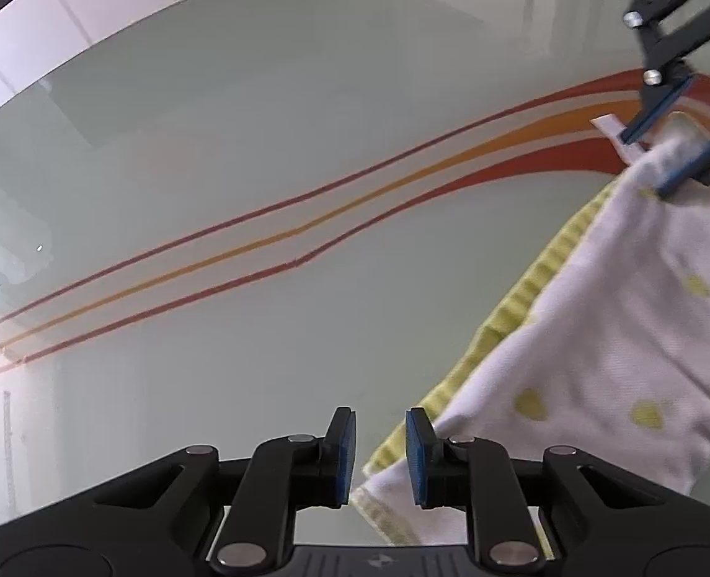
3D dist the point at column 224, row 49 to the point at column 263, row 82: 7 centimetres
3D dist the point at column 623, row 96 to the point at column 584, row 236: 12 centimetres
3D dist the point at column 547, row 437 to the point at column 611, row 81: 23 centimetres
